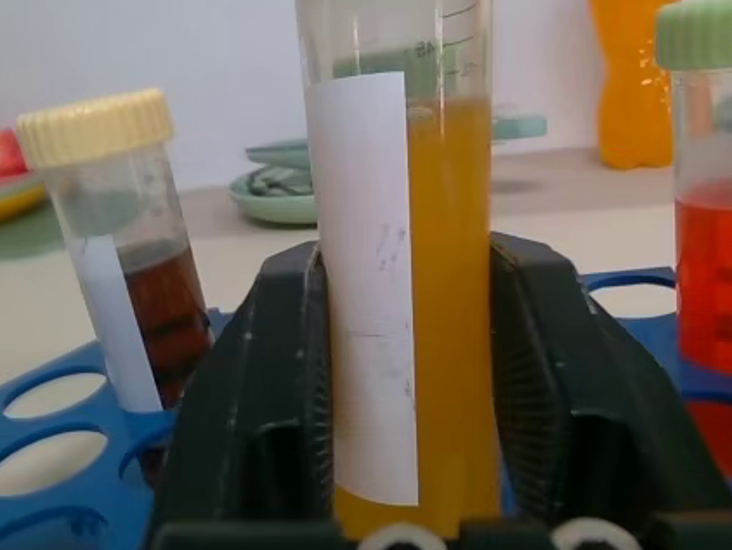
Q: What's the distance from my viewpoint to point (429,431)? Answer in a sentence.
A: Point (429,431) sits 3.7 inches from the camera.
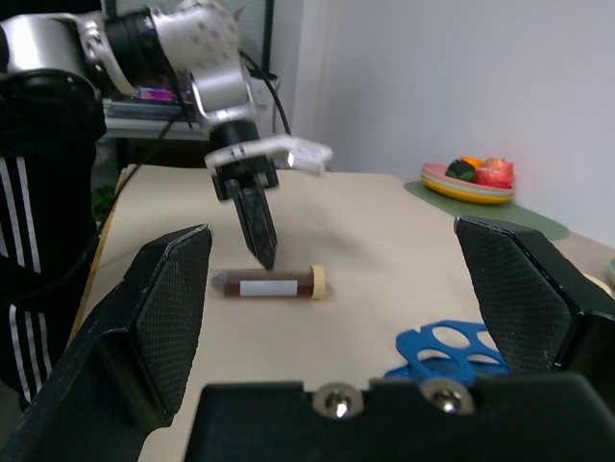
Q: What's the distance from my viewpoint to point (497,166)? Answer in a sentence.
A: Point (497,166) sits 30.8 inches from the camera.
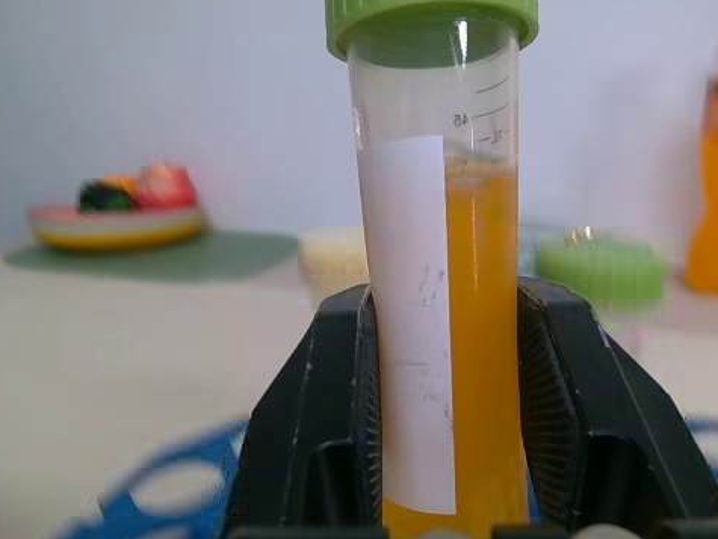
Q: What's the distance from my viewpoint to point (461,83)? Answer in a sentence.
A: Point (461,83) sits 3.2 inches from the camera.
